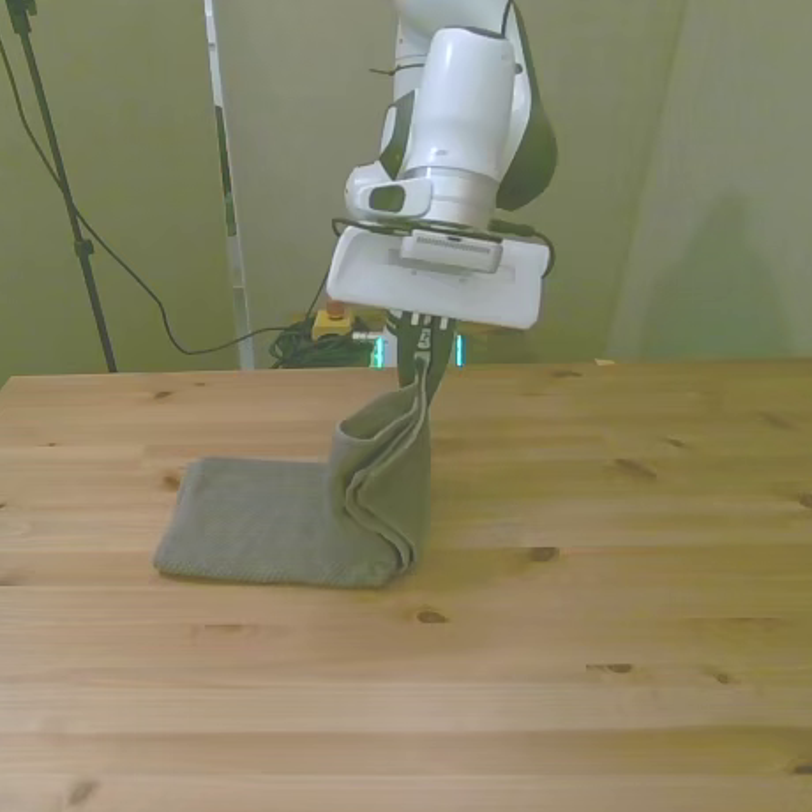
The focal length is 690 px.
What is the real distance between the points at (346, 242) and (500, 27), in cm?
34.0
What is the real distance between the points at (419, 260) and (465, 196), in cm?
6.8
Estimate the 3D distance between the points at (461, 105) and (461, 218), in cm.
9.5
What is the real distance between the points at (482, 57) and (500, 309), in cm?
21.6
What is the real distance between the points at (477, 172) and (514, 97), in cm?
7.4
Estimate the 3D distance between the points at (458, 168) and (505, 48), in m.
0.109
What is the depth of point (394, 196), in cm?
61.5
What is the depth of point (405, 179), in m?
0.705
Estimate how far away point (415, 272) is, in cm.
63.9
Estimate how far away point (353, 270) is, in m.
0.637
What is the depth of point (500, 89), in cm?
59.6
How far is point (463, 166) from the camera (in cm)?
60.2
